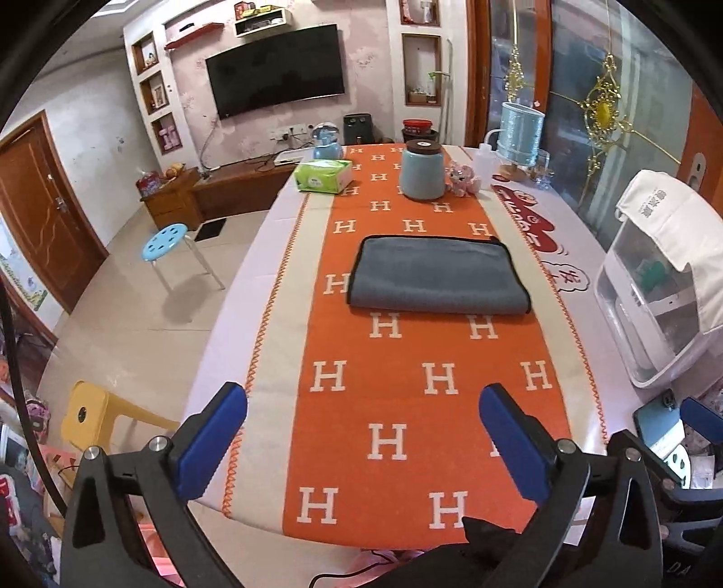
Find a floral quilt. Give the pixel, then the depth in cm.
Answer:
I can't find the floral quilt in this picture.
Is the surface at column 547, row 163 further away from the camera than the grey towel? True or false?
Answer:
True.
I'd like to know the distance between the green tissue pack located at column 323, row 177 and the surface at column 301, row 509. In cm, please.
Answer:
71.4 centimeters.
Can you tell how far the pink toy located at column 463, row 179 is from the camera? In cm, please.
Answer:
63.1 centimeters.
Please compute the straight-line distance between the blue jar located at column 423, row 170 and the surface at column 373, row 167. In cm, please.
Answer:
27.8 centimeters.
